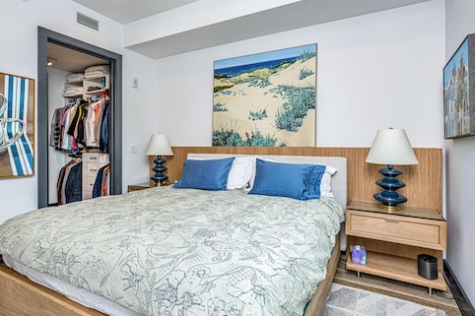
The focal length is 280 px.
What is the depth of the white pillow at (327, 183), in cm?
264.1
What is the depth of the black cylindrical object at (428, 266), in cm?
209.0
